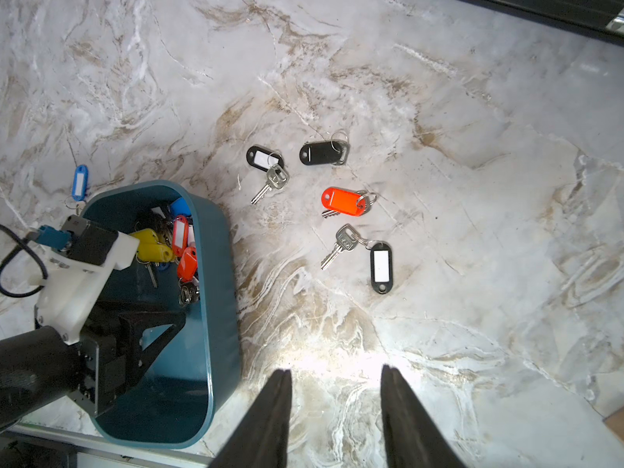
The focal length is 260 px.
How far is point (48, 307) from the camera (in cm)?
21.8
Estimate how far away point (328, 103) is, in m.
0.287
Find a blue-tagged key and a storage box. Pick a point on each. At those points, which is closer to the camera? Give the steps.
Blue-tagged key: pixel (79, 182), depth ≈ 37.3 cm
Storage box: pixel (216, 284), depth ≈ 26.7 cm
Compare the depths: 26.7 < 37.3
Answer: storage box
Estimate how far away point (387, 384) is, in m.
0.090
